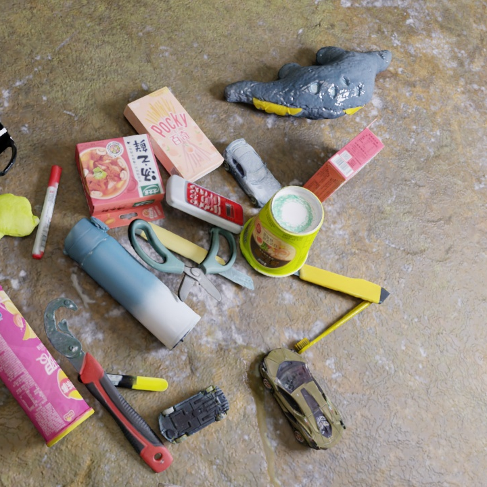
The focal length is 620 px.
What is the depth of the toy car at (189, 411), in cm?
85.3
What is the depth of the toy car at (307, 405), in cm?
89.6
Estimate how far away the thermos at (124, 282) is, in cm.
87.4
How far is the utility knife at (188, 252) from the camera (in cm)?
93.8
